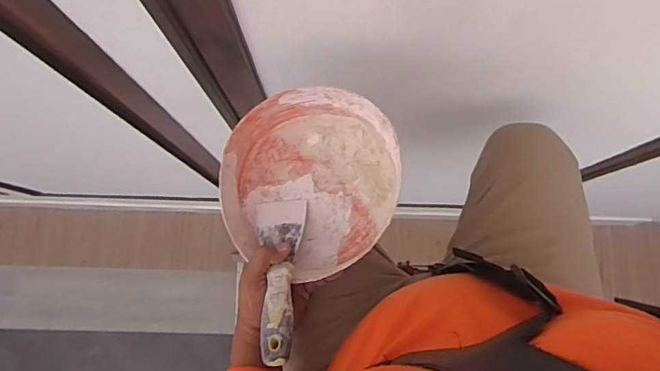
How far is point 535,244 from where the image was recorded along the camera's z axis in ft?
2.09

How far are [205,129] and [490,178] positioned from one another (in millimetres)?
630

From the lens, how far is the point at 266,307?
0.52 metres

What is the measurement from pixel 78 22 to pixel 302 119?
299 mm

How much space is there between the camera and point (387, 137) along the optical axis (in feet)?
1.85

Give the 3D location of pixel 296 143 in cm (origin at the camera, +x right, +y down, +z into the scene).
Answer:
(-4.1, -5.2, 61.9)

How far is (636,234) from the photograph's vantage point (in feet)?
8.11

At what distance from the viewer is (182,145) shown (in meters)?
1.16

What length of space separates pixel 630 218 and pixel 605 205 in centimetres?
15.2

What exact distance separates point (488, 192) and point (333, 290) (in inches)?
11.01

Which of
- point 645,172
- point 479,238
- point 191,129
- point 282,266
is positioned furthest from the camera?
point 645,172

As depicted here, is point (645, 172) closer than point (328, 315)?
No

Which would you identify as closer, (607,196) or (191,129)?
(191,129)

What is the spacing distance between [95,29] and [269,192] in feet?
1.05

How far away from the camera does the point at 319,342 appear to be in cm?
59.9

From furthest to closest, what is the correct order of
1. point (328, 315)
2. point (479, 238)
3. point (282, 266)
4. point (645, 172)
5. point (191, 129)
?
point (645, 172) > point (191, 129) > point (479, 238) > point (328, 315) > point (282, 266)

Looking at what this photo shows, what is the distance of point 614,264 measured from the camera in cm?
250.2

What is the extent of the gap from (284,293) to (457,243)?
0.30 metres

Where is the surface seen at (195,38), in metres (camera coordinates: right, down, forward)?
(-0.178, -0.195, 0.664)

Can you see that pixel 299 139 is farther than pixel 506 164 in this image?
No

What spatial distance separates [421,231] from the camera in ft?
2.84

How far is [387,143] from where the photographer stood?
1.896ft

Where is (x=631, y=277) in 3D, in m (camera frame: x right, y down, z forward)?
(1.512, 0.462, 2.494)
